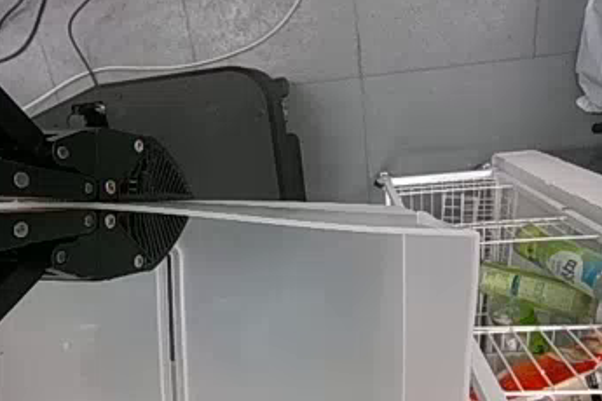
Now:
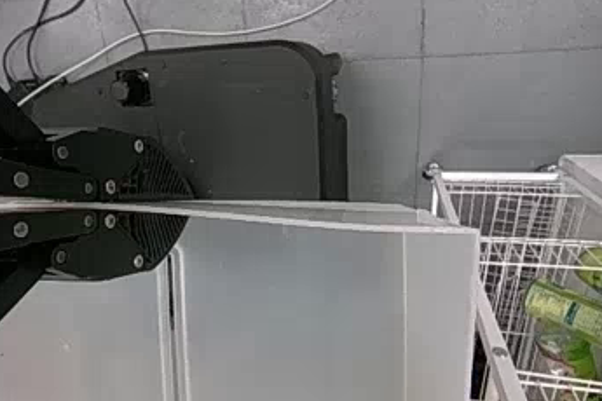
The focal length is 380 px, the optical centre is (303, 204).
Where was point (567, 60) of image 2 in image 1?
[485, 71]
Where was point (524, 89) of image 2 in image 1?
[453, 99]
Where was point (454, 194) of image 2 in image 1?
[404, 196]
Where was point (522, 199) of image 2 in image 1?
[464, 196]
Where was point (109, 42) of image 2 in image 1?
[58, 82]
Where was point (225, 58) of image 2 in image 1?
[180, 86]
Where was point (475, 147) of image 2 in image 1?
[418, 154]
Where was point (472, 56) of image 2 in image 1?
[404, 73]
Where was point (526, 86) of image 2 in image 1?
[454, 96]
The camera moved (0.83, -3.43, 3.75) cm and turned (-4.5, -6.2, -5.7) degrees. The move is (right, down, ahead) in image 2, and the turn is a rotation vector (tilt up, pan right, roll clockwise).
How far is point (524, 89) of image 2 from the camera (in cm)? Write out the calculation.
Match in image 1: (453, 99)
Lens distortion: small
Without the rotation = (453, 99) rotated by (4.5, 6.2, 5.7) degrees = (520, 79)
Disparity in y = 79 − 89 = -10 px
Pixels from centre = 79 − 204 = -125 px
Depth = (focal length × move down − pixels from centre × move ahead) ÷ disparity = (380 × (-3.43) − (-125) × 3.75) ÷ (-10) = (-1303.4 − (-468.75)) ÷ (-10) = -834.65 ÷ (-10) = 83.5 cm
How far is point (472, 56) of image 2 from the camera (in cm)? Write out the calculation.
Match in image 1: (404, 73)
Lens distortion: small
Without the rotation = (404, 73) rotated by (4.5, 6.2, 5.7) degrees = (469, 47)
Disparity in y = 47 − 56 = -9 px, too small to triangulate
Depth ≈ 82.4 cm
